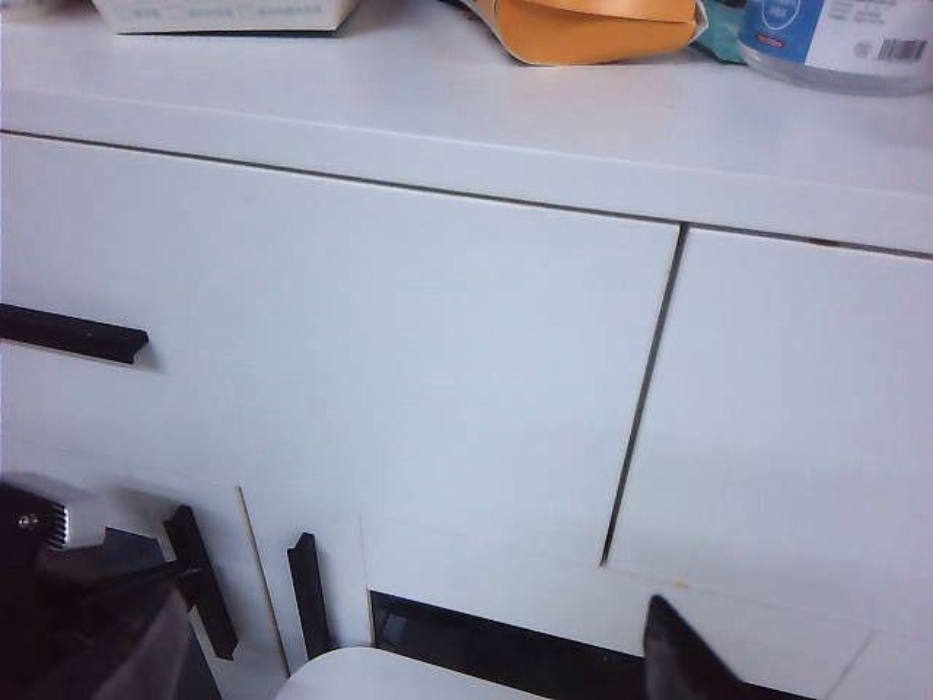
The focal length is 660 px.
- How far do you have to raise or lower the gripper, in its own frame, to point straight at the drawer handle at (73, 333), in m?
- The gripper should go 0.070 m down.
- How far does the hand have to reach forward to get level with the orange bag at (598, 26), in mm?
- Something like 246 mm.
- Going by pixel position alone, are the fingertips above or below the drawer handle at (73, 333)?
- The fingertips appear below the drawer handle at (73, 333) in the camera image.
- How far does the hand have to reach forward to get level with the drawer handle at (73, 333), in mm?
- Something like 195 mm.
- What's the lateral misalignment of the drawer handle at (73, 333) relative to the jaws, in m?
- Maybe 0.177 m left.
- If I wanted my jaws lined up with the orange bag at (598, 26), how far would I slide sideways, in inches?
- 2.2 in right, roughly.
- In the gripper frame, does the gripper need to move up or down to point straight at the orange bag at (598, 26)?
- Go up.
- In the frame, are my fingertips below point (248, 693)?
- No.
